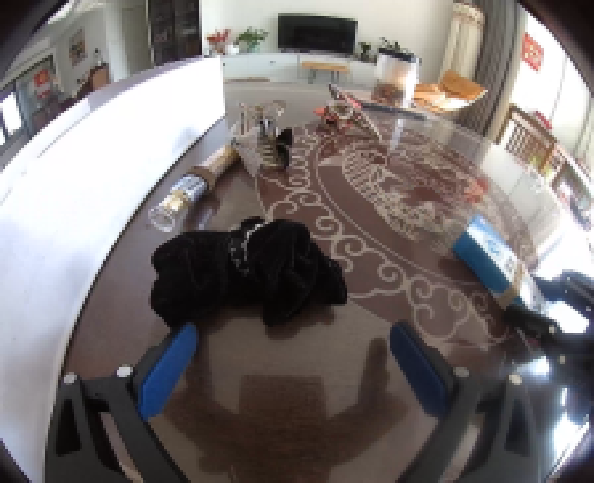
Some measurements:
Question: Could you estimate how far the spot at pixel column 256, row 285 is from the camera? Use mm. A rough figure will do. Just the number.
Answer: 104

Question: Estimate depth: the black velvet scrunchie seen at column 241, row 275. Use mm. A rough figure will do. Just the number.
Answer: 103

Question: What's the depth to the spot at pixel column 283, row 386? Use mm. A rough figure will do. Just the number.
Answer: 94

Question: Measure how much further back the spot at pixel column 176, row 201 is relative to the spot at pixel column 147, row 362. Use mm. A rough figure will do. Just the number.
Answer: 62

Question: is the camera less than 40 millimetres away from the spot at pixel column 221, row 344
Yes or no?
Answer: No.

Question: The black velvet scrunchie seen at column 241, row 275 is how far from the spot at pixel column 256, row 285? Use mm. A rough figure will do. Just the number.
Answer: 8

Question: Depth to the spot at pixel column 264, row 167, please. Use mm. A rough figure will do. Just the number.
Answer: 184

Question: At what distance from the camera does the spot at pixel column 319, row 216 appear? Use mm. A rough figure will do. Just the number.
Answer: 155

